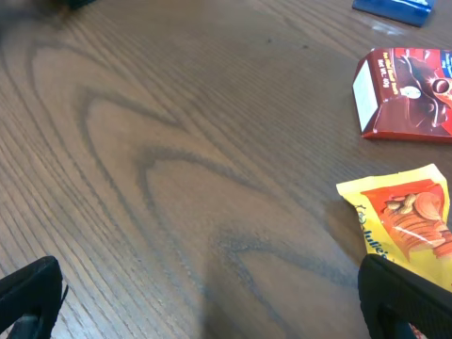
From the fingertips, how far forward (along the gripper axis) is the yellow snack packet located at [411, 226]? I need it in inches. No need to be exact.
3 in
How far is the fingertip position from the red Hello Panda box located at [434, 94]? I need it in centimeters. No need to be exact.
22 cm
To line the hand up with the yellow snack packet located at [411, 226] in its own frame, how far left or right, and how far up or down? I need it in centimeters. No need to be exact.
right by 12 cm, down by 3 cm
